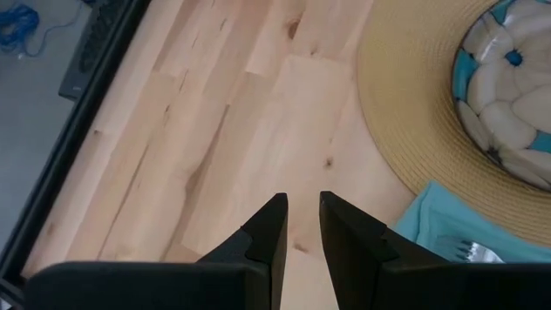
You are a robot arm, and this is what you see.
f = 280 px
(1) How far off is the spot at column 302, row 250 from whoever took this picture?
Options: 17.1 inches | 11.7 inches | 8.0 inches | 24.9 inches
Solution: 11.7 inches
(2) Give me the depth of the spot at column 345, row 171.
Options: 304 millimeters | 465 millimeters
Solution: 304 millimeters
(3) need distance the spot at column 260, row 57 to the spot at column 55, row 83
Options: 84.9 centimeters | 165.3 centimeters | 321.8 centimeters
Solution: 165.3 centimeters
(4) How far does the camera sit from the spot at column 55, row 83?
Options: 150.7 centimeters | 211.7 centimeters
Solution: 150.7 centimeters
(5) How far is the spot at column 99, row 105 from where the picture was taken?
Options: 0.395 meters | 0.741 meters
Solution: 0.395 meters
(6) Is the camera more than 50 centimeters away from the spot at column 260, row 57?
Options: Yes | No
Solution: No
